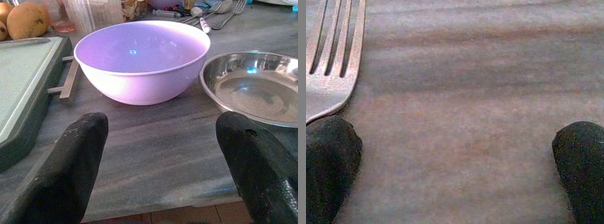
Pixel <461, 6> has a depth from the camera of 14.7 cm.
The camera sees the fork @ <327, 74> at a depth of 11.3 cm.
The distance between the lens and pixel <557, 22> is 14.6 cm.
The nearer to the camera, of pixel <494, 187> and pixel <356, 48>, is pixel <494, 187>.
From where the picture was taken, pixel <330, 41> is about 12.3 cm away.
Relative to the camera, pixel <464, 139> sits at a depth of 10.3 cm.
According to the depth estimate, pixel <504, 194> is 9.3 cm from the camera.
